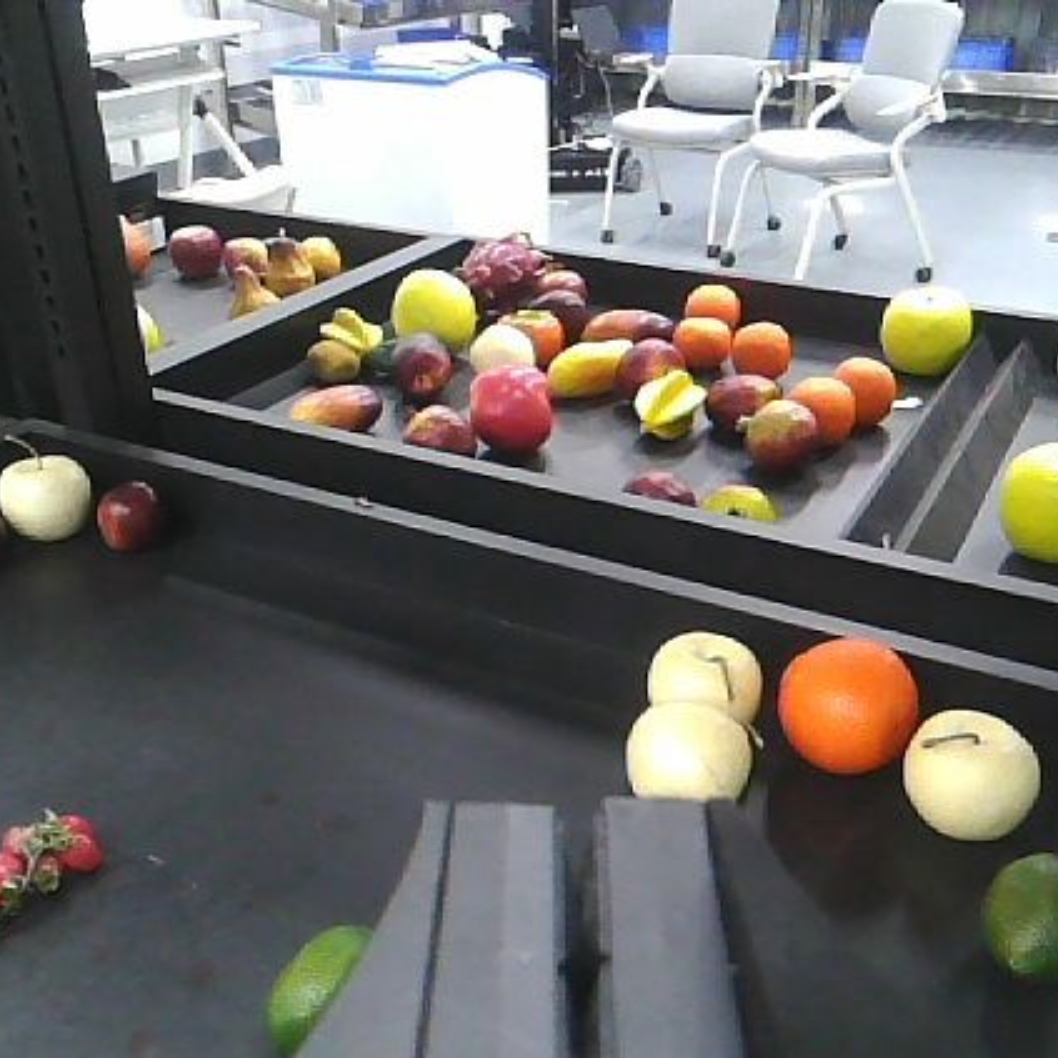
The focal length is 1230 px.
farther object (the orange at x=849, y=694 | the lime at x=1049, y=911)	the orange
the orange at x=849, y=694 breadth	9.1 centimeters
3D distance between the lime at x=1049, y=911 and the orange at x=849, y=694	19.0 centimeters
